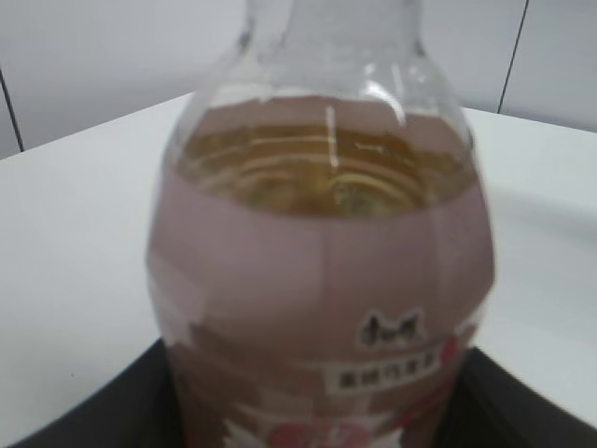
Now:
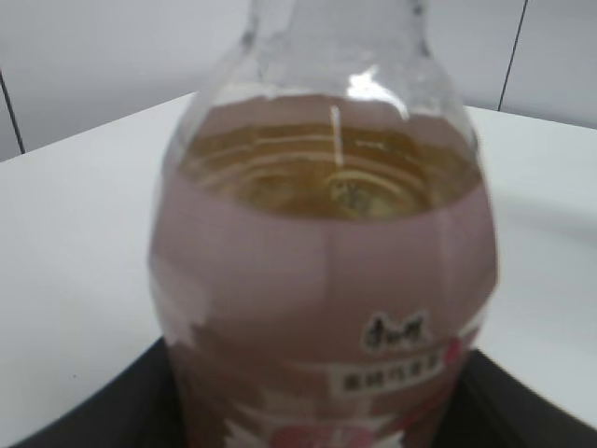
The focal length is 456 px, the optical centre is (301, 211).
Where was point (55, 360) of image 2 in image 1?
[54, 360]
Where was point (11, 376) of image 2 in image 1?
[10, 376]
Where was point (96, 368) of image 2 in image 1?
[95, 368]
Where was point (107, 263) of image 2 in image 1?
[107, 263]
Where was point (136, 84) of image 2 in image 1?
[136, 83]
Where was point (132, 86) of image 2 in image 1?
[132, 85]
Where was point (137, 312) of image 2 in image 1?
[136, 312]
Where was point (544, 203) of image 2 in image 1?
[542, 206]
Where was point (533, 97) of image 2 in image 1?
[532, 100]
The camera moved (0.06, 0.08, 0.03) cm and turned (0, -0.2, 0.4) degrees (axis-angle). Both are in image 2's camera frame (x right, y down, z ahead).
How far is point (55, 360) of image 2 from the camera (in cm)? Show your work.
In image 1: (54, 360)
Lens distortion: small
With the camera's turn undone = (54, 360) rotated by (0, 0.2, -0.4) degrees = (57, 361)
Disparity in x = 57 − 55 = 2 px, too small to triangulate
Estimated depth ≈ 17.9 cm
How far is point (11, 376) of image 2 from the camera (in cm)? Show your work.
In image 1: (10, 376)
Lens distortion: small
With the camera's turn undone = (10, 376) rotated by (0, 0.2, -0.4) degrees = (13, 378)
Disparity in x = 13 − 11 = 2 px, too small to triangulate
Estimated depth ≈ 17.0 cm
